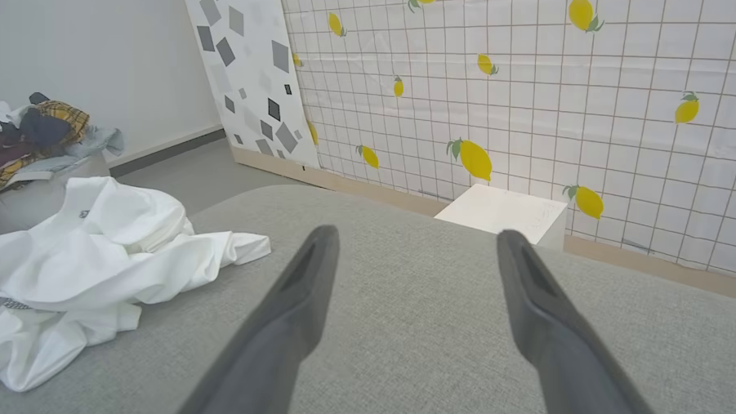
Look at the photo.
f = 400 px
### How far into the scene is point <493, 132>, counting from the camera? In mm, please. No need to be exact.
roughly 854 mm

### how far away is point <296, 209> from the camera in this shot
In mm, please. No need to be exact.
roughly 477 mm

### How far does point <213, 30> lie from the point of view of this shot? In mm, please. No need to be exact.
roughly 1381 mm

